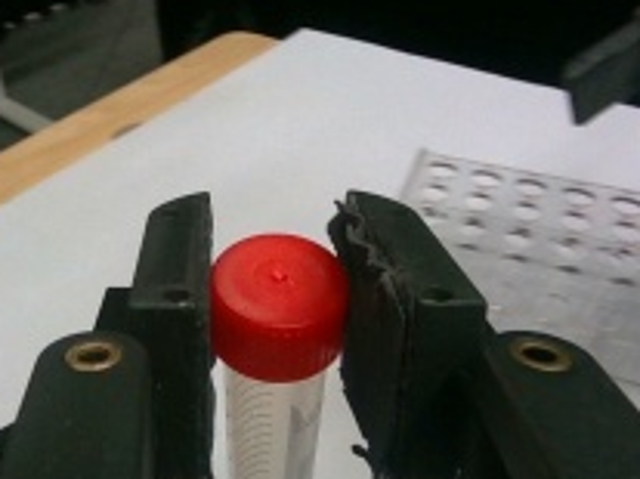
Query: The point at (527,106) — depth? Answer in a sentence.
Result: The distance between the lens and the point at (527,106) is 0.611 meters.
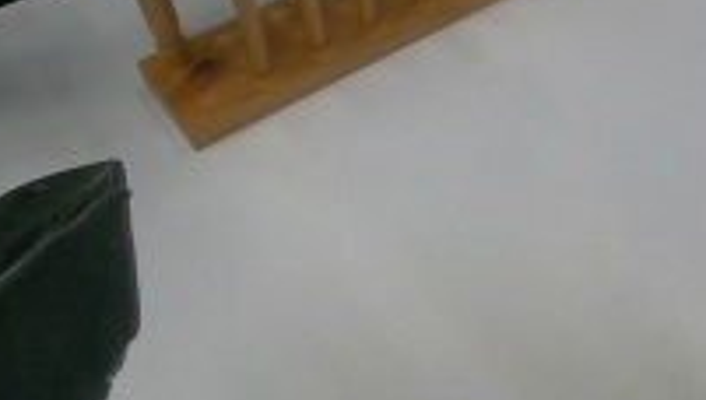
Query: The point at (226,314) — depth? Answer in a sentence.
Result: The distance between the lens and the point at (226,314) is 0.291 meters.
